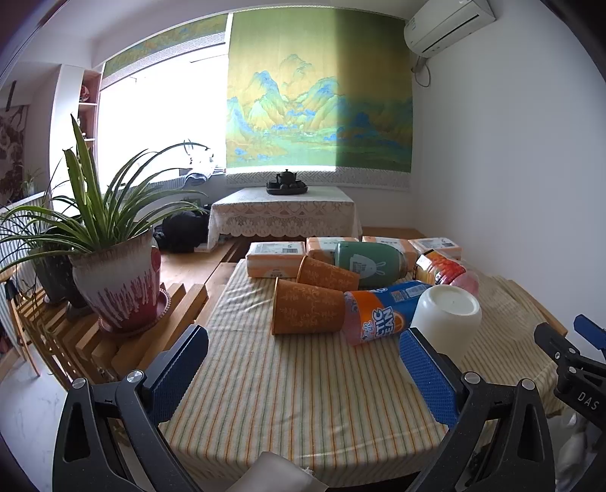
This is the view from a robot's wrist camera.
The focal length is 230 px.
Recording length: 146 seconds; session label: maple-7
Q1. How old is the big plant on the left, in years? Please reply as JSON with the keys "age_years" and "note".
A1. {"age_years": null, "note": "The plant's age can't be told from the photo."}

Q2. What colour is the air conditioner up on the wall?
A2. White

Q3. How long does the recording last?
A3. The recording lasts 146 seconds.

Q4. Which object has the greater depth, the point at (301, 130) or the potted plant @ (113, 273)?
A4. the point at (301, 130)

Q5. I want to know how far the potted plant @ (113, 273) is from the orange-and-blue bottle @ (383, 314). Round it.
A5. 0.3 meters

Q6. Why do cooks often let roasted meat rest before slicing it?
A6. Resting helps the meat hold on to its juices when it is cut.

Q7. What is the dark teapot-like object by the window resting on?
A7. A table with a lace-like cloth

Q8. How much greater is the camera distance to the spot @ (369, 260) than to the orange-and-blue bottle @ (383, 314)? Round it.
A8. 0.1 meters

